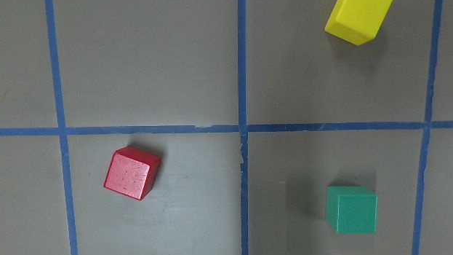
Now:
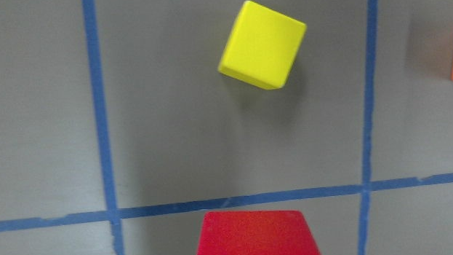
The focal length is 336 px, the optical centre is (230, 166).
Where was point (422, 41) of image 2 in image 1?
out of view
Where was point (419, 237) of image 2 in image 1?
out of view
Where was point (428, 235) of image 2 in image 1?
out of view
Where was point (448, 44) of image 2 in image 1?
out of view
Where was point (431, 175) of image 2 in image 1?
out of view
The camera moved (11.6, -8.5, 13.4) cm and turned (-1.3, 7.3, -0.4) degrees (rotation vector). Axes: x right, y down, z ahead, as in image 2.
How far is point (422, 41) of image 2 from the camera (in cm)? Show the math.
Match in image 1: out of view, so can't triangulate
Estimated depth ≈ 31.1 cm
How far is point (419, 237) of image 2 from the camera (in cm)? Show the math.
Match in image 1: out of view, so can't triangulate
Estimated depth ≈ 35.3 cm
